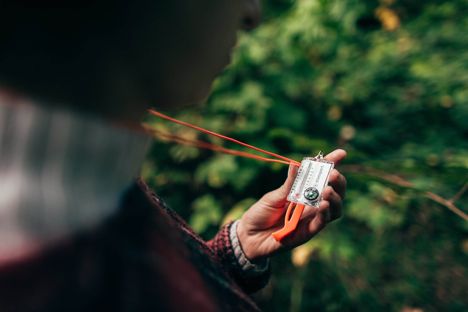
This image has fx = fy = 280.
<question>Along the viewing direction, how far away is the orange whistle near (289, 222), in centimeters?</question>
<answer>about 28.6 centimeters</answer>
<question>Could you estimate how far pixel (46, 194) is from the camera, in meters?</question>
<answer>about 0.164 meters</answer>
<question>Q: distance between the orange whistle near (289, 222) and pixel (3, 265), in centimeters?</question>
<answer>about 22.5 centimeters</answer>
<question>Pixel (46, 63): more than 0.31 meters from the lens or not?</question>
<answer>no</answer>
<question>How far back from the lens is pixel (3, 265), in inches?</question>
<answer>about 6.0 inches</answer>
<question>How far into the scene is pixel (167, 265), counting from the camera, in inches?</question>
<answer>about 7.3 inches</answer>
